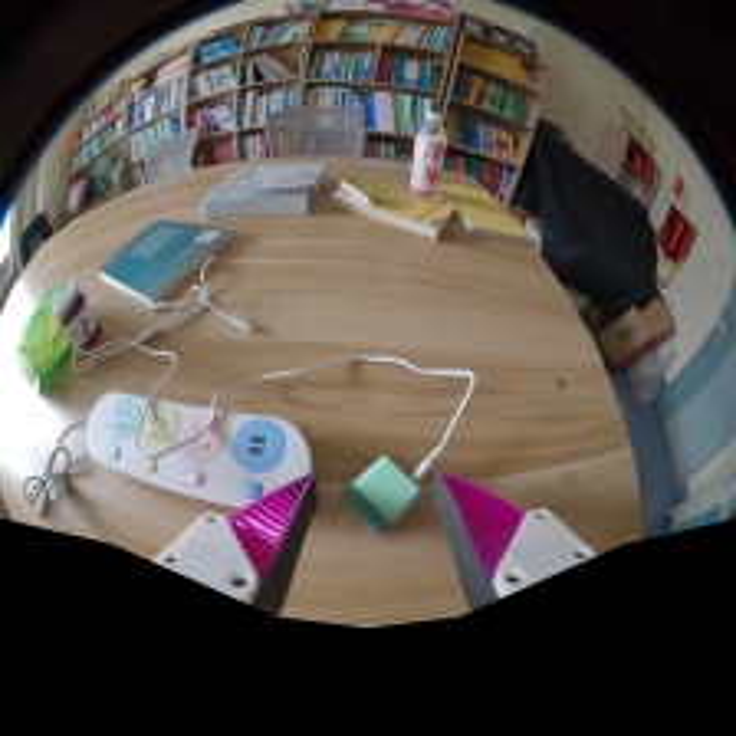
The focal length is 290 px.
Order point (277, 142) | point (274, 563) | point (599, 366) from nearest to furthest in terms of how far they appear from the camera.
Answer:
point (274, 563) → point (599, 366) → point (277, 142)

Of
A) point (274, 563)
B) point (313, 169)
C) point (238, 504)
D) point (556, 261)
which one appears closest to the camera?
point (274, 563)

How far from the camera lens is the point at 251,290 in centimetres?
32.3

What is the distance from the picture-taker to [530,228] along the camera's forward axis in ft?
5.10

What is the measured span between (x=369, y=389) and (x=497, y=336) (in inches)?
6.92

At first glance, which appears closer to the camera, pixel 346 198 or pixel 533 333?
pixel 533 333

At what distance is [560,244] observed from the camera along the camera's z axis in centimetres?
122.9

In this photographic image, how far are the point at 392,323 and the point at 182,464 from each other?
25.0 centimetres

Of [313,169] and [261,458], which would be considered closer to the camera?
[261,458]

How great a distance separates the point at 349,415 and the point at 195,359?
0.17 m

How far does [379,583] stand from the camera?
0.17m

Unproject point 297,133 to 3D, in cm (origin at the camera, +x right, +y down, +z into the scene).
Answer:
(-33.7, -110.7, 97.5)

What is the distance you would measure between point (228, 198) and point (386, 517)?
53.1 centimetres

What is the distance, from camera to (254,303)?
310 millimetres

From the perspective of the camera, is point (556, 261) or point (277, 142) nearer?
point (277, 142)

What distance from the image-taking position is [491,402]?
0.27 m

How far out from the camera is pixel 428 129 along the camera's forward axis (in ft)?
1.29

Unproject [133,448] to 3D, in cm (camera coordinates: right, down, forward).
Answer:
(-19.5, 6.7, 16.8)

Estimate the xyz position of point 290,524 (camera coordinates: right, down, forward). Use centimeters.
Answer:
(-3.2, 6.5, 10.4)

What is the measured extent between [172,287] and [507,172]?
2016 millimetres

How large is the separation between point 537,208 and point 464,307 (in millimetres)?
1832

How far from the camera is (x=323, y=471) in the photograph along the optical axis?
0.705 feet

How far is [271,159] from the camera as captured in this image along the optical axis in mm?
689
